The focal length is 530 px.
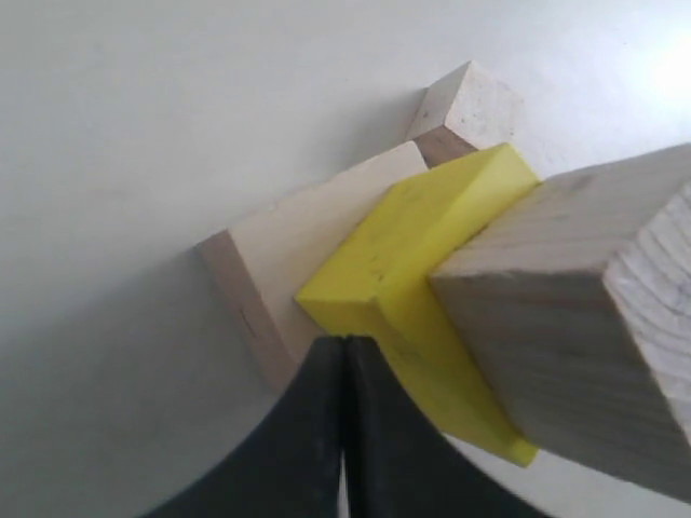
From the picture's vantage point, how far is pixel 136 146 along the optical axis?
0.781 feet

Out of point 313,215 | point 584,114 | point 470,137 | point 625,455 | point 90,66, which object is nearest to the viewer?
point 625,455

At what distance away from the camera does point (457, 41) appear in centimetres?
31.1

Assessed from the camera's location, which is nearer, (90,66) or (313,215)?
(313,215)

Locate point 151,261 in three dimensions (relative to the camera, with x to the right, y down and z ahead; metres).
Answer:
(-0.085, 0.012, 0.236)

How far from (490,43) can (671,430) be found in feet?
0.915

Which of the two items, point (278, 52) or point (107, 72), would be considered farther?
point (278, 52)

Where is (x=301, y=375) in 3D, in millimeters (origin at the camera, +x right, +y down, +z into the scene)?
(-7, 25, 96)

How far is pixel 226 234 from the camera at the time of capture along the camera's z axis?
0.177 metres

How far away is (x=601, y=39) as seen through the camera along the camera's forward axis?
14.03 inches

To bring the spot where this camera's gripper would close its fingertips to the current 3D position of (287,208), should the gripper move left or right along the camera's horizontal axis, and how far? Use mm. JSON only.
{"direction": "left", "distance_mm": 20}

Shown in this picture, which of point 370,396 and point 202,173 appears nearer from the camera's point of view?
point 370,396

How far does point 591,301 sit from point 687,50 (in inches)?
15.62

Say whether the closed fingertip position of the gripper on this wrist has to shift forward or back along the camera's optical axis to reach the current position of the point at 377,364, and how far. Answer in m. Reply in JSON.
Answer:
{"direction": "back", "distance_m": 0.018}

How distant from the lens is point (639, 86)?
0.367 meters

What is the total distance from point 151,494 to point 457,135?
21.2 cm

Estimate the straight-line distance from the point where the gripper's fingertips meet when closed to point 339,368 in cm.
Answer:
2.1

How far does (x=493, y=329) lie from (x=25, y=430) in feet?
0.638

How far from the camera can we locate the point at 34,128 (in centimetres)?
22.3

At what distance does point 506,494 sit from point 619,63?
371 mm

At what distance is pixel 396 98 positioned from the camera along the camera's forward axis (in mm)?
292

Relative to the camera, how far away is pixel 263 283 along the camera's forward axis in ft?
0.570

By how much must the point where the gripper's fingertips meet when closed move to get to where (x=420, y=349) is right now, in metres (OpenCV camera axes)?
(0.017, -0.005, 0.006)

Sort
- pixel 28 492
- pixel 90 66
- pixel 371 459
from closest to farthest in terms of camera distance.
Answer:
pixel 371 459, pixel 28 492, pixel 90 66

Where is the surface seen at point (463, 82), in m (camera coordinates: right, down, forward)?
(0.059, -0.075, 0.262)

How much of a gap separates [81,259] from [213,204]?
6.0cm

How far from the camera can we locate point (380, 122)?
28.7 cm
